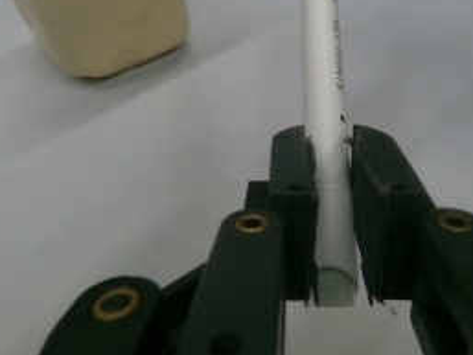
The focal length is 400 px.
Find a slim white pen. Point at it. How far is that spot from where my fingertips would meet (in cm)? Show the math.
Where the fingertips would meet: at (321, 164), depth ≈ 11.4 cm
Slim white pen: at (334, 254), depth ≈ 8.4 cm
Ahead = object depth - fingertip depth = 8.4 - 11.4 = -3.0 cm
Right of the fingertips ≈ 0.0 cm
Down from the fingertips ≈ 1.7 cm
Distance = √(ahead² + right² + down²) = √((-3.0)² + 0.0² + 1.7²) = 3.4 cm
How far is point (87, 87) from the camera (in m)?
0.232
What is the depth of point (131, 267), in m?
0.159
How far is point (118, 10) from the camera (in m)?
0.209
